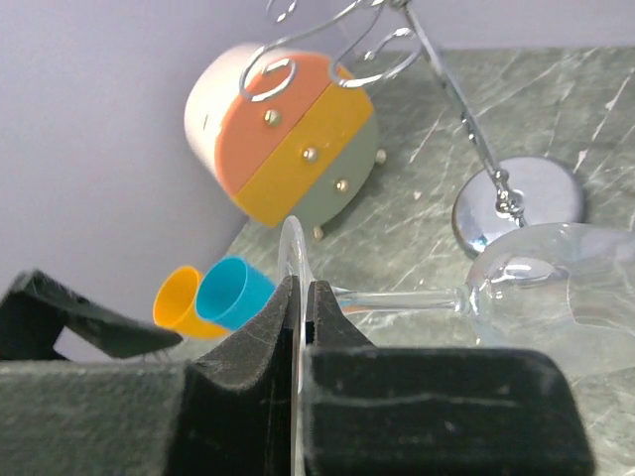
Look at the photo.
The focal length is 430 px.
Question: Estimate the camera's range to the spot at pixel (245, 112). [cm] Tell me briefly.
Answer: 51.6cm.

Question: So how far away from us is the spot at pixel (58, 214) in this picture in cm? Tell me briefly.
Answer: Maybe 65.8cm.

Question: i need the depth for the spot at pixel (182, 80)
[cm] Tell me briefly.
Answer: Somewhere near 71.0cm.

